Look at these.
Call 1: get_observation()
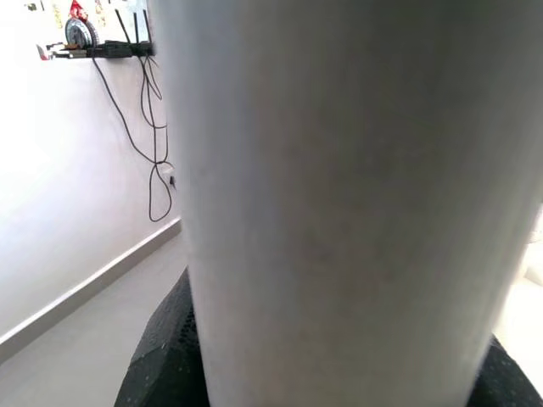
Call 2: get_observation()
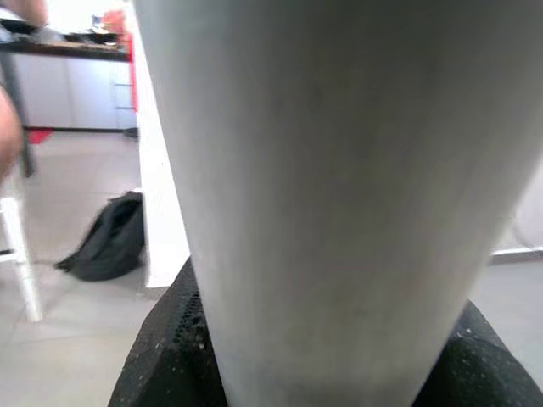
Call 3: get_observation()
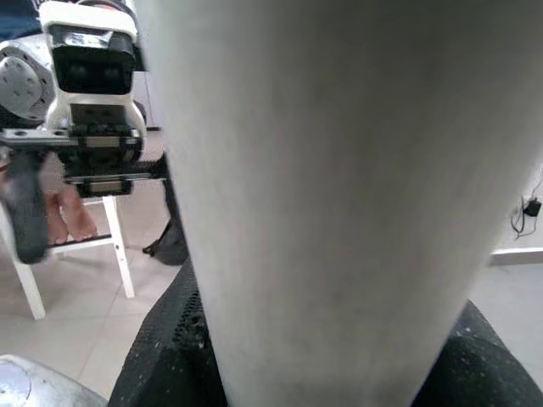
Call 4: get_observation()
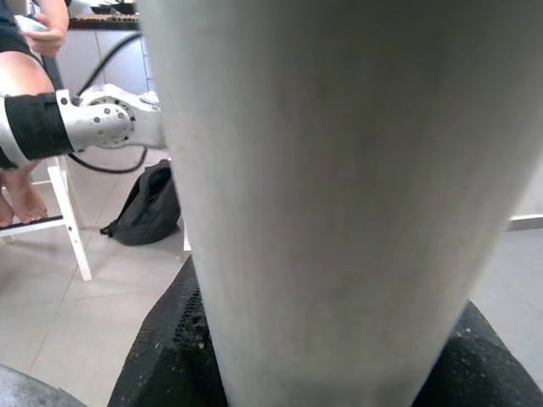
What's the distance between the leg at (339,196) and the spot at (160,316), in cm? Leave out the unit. 4.3
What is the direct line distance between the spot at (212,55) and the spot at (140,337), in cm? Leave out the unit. 5.2
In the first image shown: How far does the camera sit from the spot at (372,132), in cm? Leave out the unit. 4.7
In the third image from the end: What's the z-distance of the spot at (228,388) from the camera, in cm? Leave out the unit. 6.3
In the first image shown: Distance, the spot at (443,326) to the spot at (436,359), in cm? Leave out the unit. 0.8
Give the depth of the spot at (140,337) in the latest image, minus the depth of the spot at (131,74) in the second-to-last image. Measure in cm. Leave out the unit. -14.7
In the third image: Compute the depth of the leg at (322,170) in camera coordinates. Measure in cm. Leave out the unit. 4.6
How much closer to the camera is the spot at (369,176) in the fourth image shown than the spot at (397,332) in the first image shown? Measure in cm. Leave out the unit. 2.0
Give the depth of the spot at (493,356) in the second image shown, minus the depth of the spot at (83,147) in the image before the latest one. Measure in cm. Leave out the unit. -15.4
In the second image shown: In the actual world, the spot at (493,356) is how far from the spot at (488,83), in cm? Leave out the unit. 4.9
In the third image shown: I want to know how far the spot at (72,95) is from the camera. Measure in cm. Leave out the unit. 20.0
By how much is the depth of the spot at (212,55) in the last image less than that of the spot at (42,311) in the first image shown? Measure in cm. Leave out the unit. 99.4
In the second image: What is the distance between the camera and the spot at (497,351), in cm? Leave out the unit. 6.2
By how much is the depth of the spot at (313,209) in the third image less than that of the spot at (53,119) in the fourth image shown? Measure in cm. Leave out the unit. 25.8
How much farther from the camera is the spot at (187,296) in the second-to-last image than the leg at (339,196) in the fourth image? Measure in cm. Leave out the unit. 2.7
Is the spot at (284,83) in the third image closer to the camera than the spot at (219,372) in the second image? Yes
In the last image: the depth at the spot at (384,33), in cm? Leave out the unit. 3.4
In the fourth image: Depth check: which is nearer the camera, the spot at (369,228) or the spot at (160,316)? spot at (369,228)
